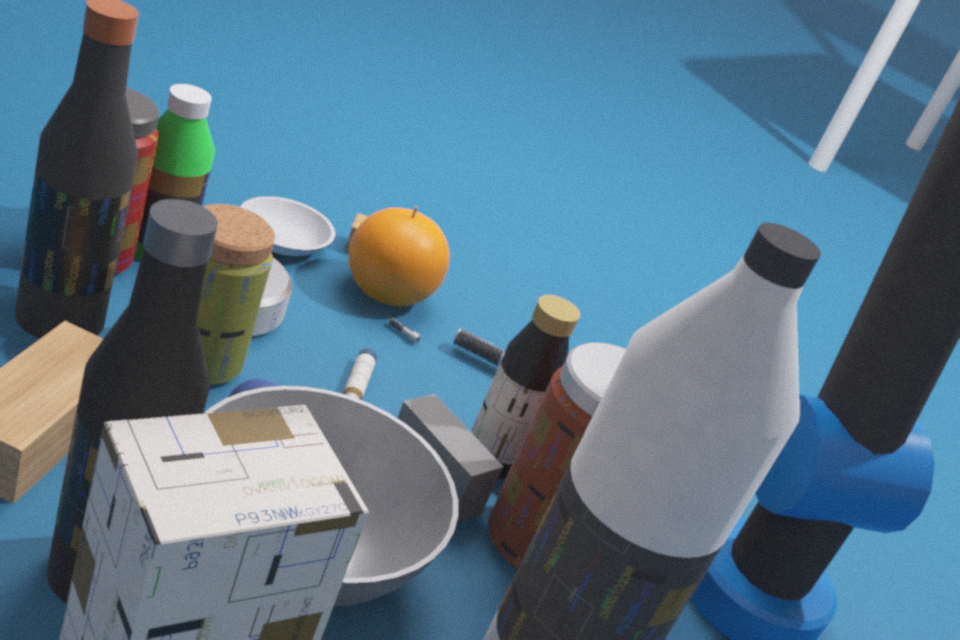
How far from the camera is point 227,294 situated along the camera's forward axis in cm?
73.4

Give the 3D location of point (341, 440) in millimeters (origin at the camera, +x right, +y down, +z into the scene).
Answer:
(-89, 78, 725)

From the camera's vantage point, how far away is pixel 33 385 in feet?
2.177

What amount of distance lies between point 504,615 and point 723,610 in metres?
0.189

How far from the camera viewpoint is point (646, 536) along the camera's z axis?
538 mm

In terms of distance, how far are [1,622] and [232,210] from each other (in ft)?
0.990

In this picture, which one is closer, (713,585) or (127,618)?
(127,618)

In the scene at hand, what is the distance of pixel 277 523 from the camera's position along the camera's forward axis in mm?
442

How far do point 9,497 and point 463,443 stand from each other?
0.917 feet

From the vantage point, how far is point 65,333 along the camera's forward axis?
28.05 inches

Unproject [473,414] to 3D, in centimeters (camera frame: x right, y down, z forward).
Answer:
(-0.5, 7.2, 85.7)

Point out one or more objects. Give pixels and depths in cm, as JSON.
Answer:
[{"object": "marker", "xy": [360, 374], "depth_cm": 82.6}, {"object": "bolt", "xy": [406, 331], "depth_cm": 91.0}]

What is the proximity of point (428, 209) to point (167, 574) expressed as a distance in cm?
72.6

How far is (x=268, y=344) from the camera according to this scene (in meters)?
0.844

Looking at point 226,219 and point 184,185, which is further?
point 184,185

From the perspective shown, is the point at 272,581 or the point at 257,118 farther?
the point at 257,118

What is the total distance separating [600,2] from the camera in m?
2.044

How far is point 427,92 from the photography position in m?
1.384
